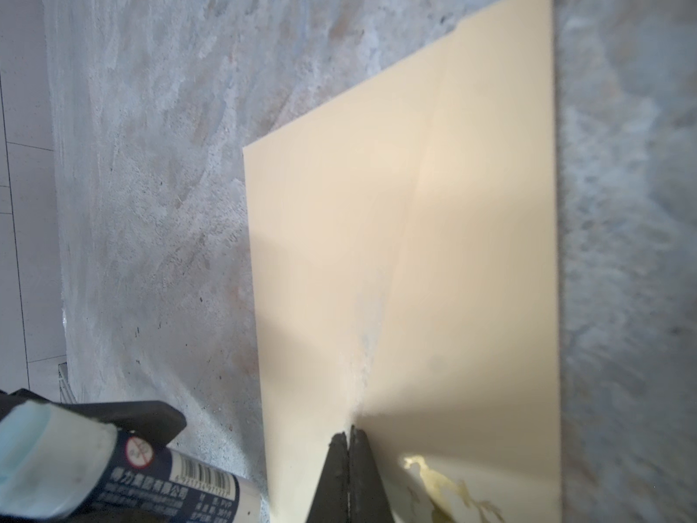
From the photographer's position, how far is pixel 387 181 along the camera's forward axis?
85mm

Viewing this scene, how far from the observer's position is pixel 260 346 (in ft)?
0.423

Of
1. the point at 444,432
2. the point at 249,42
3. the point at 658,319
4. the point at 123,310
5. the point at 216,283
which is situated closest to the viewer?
the point at 658,319

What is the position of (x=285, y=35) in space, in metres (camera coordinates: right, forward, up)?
(-0.023, 0.113, 0.076)

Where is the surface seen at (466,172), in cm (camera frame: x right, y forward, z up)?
(2.8, 7.1, 1.9)

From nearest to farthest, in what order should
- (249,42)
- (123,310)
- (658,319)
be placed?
(658,319)
(249,42)
(123,310)

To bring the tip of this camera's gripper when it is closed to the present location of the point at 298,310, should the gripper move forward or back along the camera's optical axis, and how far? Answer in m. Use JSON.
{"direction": "forward", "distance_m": 0.021}

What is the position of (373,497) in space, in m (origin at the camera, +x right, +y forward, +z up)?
(0.006, 0.063, -0.050)

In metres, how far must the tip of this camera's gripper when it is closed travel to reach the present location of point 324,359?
0.028

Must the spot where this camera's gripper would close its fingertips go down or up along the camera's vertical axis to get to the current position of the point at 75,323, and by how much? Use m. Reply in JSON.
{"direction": "down", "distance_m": 0.026}

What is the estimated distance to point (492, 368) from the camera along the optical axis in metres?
0.068

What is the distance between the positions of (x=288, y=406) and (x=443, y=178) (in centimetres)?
9.9

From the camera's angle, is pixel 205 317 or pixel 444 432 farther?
pixel 205 317

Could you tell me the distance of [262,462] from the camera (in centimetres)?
13.2

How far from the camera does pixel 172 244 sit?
0.608 ft

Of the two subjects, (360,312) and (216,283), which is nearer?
(360,312)

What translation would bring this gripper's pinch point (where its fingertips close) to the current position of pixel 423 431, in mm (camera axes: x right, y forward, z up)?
(22, -11, 12)

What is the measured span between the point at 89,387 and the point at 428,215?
497 millimetres

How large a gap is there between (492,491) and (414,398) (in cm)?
2.7

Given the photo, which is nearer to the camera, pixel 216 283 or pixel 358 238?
pixel 358 238

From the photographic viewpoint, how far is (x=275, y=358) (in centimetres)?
12.2

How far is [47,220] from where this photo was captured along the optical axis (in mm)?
490

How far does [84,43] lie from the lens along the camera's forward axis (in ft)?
0.940

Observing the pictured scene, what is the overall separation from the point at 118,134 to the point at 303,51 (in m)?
0.216

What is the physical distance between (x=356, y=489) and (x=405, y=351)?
3.4cm

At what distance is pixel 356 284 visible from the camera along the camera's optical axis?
0.306 feet

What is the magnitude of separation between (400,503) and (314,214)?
9.0cm
